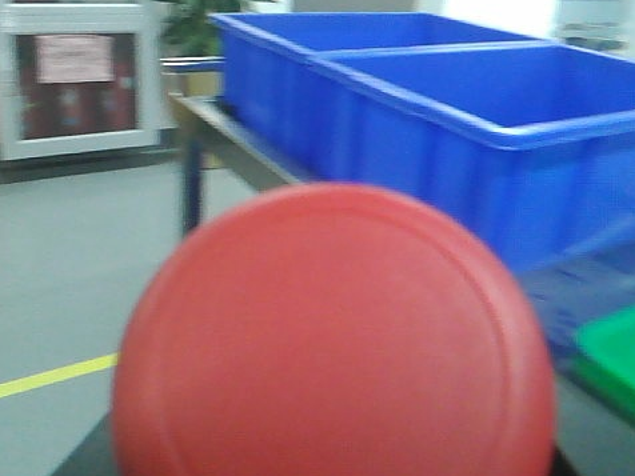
Q1. Am I right that the spot at pixel x=562, y=194 is closer to the camera than the spot at pixel x=230, y=332, or not? True or false?
A1. false

Q2. between the spot at pixel x=471, y=270 and the spot at pixel x=270, y=84 which is further from camera
Use a full sentence.
A2. Of the pair the spot at pixel x=471, y=270 and the spot at pixel x=270, y=84, the one farther out is the spot at pixel x=270, y=84.

Q3. The spot at pixel x=562, y=194 and the spot at pixel x=270, y=84: distance? Use a full sentence.
A3. The 3D distance between the spot at pixel x=562, y=194 and the spot at pixel x=270, y=84 comes to 47 centimeters.

Q4. Report the depth value at the spot at pixel x=63, y=364. Use a full sentence.
A4. The z-distance from the camera to the spot at pixel x=63, y=364 is 197 centimeters.

Q5. Range to the spot at pixel x=507, y=322? Use a full sentence.
A5. The spot at pixel x=507, y=322 appears at a camera distance of 8 centimeters.

Q6. How far apart, point to point, are the spot at pixel x=63, y=364 and the spot at pixel x=510, y=380? Use a full sentence.
A6. Taking depth into account, the spot at pixel x=63, y=364 and the spot at pixel x=510, y=380 are 207 centimeters apart.

Q7. Where along the depth axis is the spot at pixel x=510, y=380, counting from the camera? Use a full sentence.
A7. The spot at pixel x=510, y=380 sits 8 centimeters from the camera.

